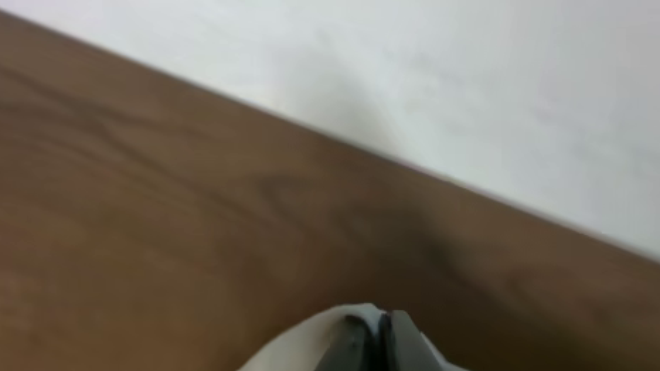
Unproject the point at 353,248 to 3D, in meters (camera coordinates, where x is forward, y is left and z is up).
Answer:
(0.479, -0.026, -0.065)

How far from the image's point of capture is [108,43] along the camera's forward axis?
0.566 meters

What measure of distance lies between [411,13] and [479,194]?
0.244 meters

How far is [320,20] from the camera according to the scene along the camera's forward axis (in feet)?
1.464

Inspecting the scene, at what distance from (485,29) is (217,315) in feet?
1.140

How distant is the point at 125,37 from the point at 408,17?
33.6 centimetres

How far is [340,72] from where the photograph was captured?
48.5cm

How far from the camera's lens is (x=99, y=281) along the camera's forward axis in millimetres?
420

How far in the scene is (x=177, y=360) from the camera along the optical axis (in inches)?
15.51

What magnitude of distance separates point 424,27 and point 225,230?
27.2cm

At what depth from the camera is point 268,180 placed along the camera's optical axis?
0.508 meters

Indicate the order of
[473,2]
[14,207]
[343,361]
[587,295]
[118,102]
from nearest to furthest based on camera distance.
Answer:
[343,361], [473,2], [14,207], [587,295], [118,102]

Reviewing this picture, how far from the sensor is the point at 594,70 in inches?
15.26

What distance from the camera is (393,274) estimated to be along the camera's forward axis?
47.0 centimetres

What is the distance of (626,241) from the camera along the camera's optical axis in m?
0.530

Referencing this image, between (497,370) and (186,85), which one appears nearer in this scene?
(497,370)

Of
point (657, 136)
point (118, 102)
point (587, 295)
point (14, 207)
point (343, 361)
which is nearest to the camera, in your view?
point (343, 361)

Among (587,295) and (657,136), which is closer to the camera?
(657,136)

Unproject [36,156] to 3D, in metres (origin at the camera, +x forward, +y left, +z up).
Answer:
(0.477, 0.284, 0.029)

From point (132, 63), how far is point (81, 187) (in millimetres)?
180

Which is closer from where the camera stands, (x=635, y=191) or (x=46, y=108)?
(x=635, y=191)

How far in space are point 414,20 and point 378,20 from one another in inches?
1.33

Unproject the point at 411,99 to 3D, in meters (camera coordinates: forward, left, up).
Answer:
(0.480, -0.087, 0.091)
